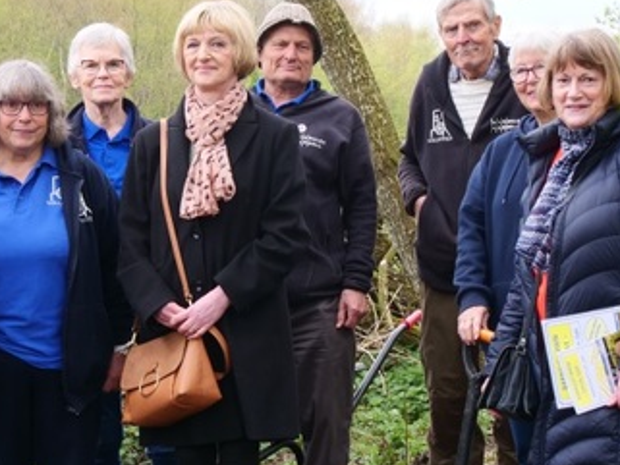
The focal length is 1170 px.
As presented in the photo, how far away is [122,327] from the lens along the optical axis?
4.08m

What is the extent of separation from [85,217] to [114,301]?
1.07 ft

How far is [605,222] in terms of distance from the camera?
3301mm

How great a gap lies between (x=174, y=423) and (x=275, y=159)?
92cm

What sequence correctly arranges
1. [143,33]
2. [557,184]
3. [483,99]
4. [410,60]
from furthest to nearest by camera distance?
[410,60]
[143,33]
[483,99]
[557,184]

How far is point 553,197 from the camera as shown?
3524 mm

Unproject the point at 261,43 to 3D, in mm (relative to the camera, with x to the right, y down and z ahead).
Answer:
(-195, -763, 4694)

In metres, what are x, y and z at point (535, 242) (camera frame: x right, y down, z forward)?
(0.68, 0.03, 3.53)

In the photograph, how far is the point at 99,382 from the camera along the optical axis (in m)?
3.92

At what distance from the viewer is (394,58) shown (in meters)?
38.7

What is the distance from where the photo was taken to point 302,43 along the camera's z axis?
4651 millimetres

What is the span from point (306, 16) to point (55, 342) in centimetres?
164

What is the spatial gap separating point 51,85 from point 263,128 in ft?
2.46

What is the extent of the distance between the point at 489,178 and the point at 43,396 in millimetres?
1686

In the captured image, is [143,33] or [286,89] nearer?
[286,89]

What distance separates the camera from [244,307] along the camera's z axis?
373 cm

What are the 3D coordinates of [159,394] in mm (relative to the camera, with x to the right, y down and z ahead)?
(-474, 510, 3669)

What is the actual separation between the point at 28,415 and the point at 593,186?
1988 mm

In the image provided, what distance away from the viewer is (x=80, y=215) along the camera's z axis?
390cm

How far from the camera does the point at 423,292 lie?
4773 mm

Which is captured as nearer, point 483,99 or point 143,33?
point 483,99

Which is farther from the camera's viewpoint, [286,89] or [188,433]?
[286,89]

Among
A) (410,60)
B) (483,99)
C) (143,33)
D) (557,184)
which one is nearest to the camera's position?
(557,184)
